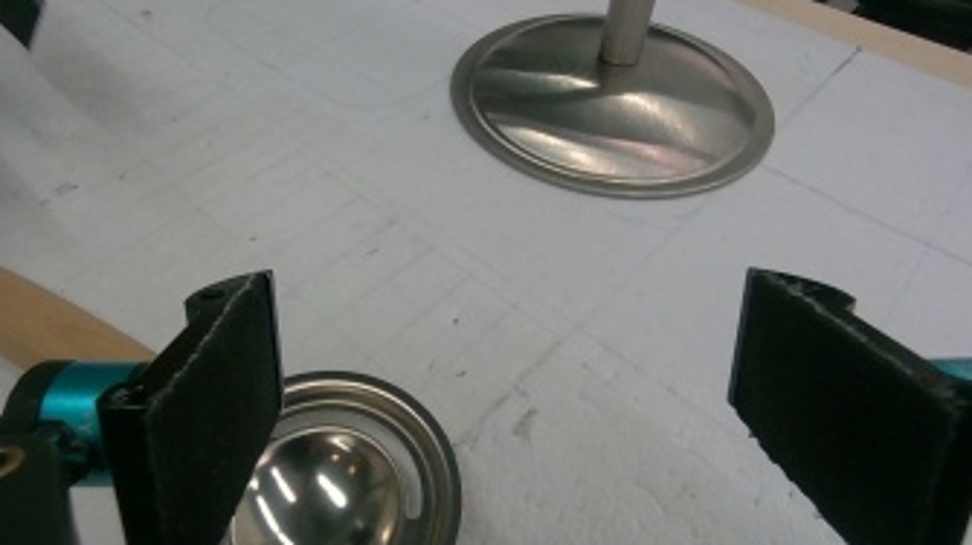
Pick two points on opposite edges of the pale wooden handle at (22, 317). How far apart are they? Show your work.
Physical span: about 2.2 cm
Edges: (3, 353), (40, 287)
Span in the image = sqrt((40 - 3)^2 + (353 - 287)^2) = 76 px
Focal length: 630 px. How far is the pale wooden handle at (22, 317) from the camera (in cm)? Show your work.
Distance = focal length * physical span / span in the image = 630 * 2.2 / 76 = 18.2 cm
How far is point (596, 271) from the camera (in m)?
0.222
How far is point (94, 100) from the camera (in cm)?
28.8
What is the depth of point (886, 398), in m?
0.072
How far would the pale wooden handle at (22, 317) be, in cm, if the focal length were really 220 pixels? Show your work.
Distance = focal length * physical span / span in the image = 220 * 2.2 / 76 = 6.4 cm
